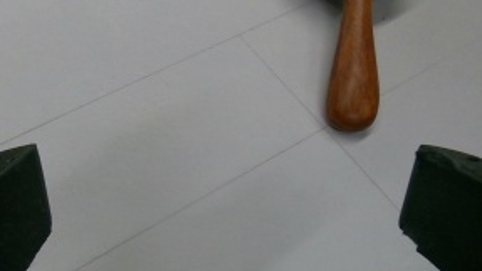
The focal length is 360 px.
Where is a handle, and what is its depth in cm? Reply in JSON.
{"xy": [353, 93], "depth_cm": 21.0}
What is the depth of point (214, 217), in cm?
19.3
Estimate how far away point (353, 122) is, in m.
0.208
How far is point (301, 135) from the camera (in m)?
0.217
